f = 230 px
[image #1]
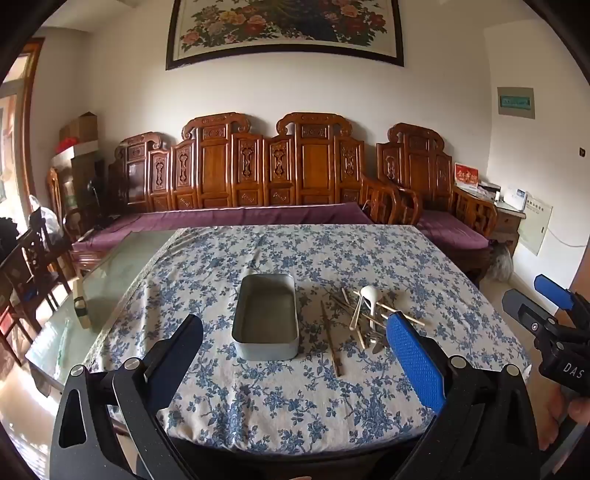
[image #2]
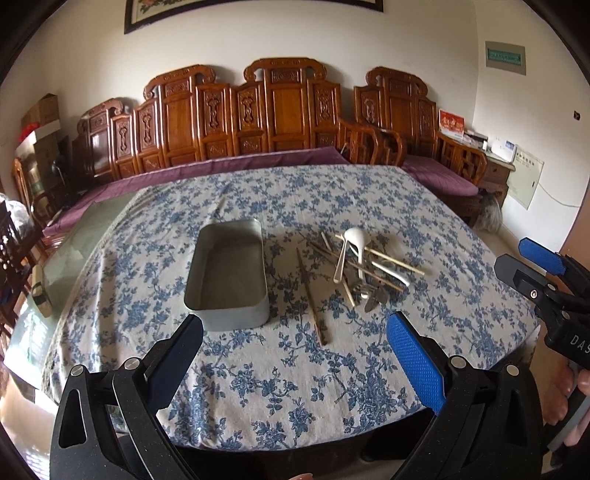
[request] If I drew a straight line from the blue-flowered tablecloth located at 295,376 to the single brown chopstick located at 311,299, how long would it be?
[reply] About 12.9 cm.
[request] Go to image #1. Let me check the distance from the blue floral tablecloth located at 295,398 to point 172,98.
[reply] About 191.3 cm.
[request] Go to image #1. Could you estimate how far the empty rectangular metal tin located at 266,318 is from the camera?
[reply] About 48.1 cm.
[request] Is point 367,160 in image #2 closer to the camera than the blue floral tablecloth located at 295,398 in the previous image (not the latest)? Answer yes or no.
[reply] No.
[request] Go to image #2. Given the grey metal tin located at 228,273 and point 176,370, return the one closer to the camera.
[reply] Point 176,370.
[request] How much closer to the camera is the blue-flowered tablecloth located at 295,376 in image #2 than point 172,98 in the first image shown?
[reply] 98.4 cm.
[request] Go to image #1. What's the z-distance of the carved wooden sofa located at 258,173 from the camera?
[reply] About 146.2 cm.
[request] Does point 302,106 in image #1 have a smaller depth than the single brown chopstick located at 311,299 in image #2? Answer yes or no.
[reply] No.
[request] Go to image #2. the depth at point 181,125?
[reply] About 115.8 cm.
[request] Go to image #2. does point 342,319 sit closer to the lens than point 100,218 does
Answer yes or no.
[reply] Yes.
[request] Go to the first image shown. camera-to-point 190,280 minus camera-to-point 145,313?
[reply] About 14.4 cm.
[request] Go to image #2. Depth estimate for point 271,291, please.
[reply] About 36.8 cm.
